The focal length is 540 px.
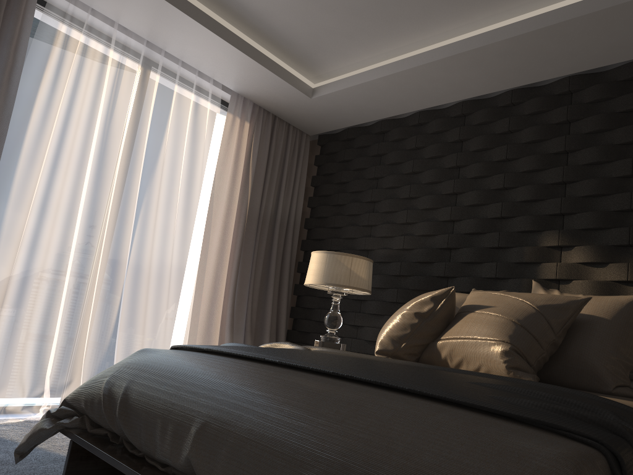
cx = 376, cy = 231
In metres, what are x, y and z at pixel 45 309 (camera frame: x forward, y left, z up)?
(3.21, 1.95, -0.46)

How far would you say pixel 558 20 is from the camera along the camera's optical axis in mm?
2928

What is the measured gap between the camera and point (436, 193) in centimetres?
399

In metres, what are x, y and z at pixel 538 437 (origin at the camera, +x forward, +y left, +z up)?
(1.08, -0.32, -0.41)

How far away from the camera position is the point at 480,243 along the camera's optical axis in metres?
3.63

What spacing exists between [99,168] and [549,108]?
115 inches

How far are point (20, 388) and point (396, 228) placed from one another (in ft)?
8.50

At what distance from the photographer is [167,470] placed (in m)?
1.55

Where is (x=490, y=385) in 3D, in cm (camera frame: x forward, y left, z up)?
(151, -32, -43)

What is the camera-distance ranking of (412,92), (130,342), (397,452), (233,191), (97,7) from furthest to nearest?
(233,191) → (412,92) → (130,342) → (97,7) → (397,452)

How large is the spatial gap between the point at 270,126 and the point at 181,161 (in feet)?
3.14

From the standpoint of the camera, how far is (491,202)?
143 inches

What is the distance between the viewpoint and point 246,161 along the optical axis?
14.6 feet

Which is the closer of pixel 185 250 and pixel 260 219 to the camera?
pixel 185 250

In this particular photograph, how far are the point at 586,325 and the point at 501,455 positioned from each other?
1.49m

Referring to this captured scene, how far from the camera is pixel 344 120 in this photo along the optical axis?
4.66m

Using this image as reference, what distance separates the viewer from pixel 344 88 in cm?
405

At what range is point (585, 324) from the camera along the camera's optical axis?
2.34 meters

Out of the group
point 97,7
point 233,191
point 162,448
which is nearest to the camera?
point 162,448

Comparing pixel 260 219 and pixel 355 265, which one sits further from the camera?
pixel 260 219

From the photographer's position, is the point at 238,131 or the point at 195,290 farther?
the point at 238,131

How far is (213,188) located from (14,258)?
4.85 ft

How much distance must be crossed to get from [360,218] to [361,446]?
3373 mm
